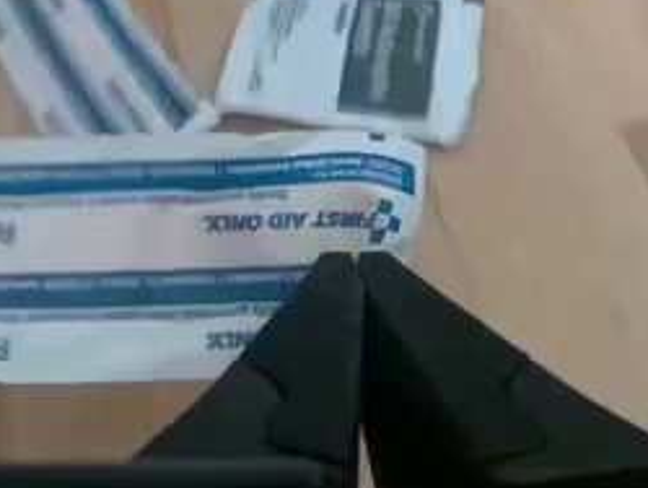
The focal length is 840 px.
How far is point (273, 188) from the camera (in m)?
0.177
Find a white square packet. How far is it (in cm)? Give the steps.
Pixel: (356, 48)
Edge pixels: (238, 30), (479, 66)
Size in the image = √((479 − 238)² + (66 − 30)²) = 244 px
Physical size ≈ 5.7 cm
Depth = focal length × physical size ÷ size in the image = 840 × 5.7 ÷ 244 = 19.6 cm
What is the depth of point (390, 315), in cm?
8.5
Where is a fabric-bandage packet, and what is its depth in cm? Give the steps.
Pixel: (97, 79)
Edge pixels: (16, 90), (128, 6)
Size in the image = √((128 − 16)² + (90 − 6)²) = 140 px
Physical size ≈ 3.5 cm
Depth = focal length × physical size ÷ size in the image = 840 × 3.5 ÷ 140 = 21.0 cm
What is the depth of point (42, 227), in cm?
17.5
